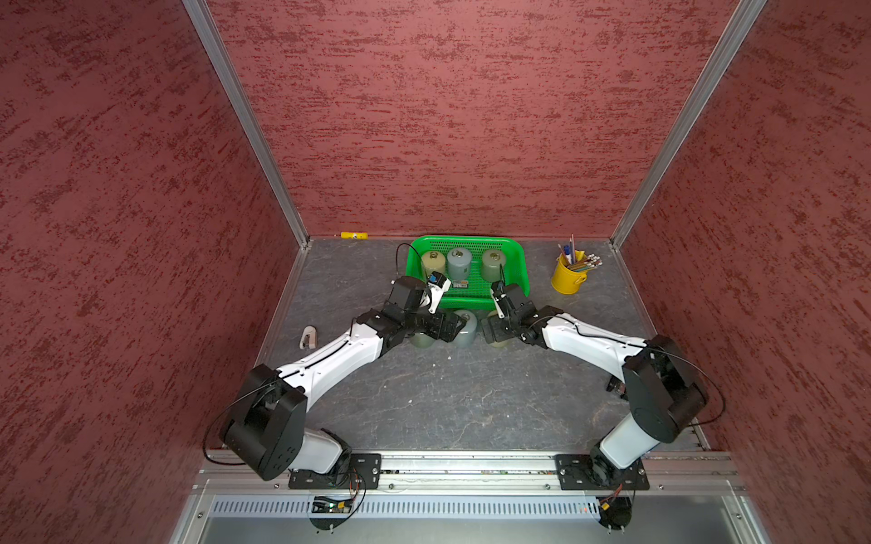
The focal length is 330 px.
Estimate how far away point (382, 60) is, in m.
0.798
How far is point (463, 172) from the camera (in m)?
1.046
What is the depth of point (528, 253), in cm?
119.8
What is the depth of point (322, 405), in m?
0.849
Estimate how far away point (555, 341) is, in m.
0.623
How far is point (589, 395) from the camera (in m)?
0.877
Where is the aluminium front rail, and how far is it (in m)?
(411, 484), 0.746 m
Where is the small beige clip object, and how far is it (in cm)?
(309, 333), 96.0 cm
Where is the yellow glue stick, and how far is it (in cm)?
(356, 235), 124.7 cm
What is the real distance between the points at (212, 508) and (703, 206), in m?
1.379
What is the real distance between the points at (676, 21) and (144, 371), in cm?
132.6
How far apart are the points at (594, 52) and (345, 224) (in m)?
0.924
